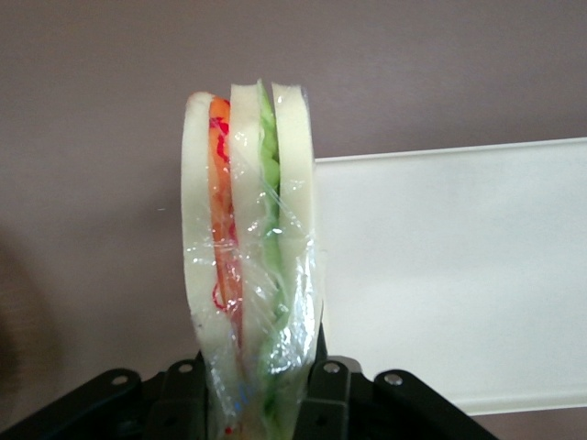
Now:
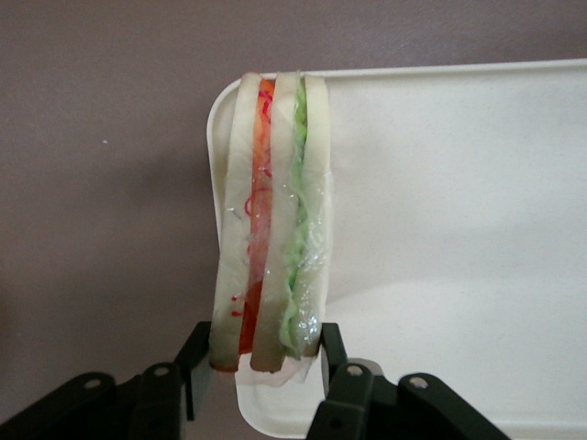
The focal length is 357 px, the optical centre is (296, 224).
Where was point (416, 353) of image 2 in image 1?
[397, 351]
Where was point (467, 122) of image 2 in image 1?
[415, 184]
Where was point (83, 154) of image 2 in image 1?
[145, 218]
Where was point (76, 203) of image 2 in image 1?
[137, 254]
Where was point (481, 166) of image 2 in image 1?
[428, 212]
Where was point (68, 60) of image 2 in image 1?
[138, 154]
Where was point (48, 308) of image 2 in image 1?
[109, 338]
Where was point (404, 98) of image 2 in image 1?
[373, 170]
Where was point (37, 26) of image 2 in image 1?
[118, 133]
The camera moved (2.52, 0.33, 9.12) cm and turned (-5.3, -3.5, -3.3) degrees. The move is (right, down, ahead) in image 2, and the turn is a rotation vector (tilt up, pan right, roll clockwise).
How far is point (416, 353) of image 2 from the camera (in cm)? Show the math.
Same point in image 1: (397, 351)
Lens distortion: small
With the camera's turn undone = (397, 351) rotated by (5.3, 3.5, 3.3) degrees = (411, 323)
Parallax in y = 323 - 353 = -30 px
Pixels from centre = 323 - 224 = 99 px
Depth = (focal length * move down - pixels from centre * move ahead) / parallax = (357 * 0.33 - 99 * 9.12) / (-30) = (117.81 - 902.88) / (-30) = -785.07 / (-30) = 26.2 cm
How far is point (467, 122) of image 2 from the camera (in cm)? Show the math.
Same point in image 1: (415, 184)
Lens distortion: small
With the camera's turn undone = (415, 184) rotated by (5.3, 3.5, 3.3) degrees = (445, 157)
Parallax in y = 157 - 122 = 35 px
Pixels from centre = 157 - 224 = -67 px
Depth = (focal length * move down - pixels from centre * move ahead) / parallax = (357 * 0.33 - (-67) * 9.12) / 35 = (117.81 - (-611.04)) / 35 = 728.85 / 35 = 20.8 cm
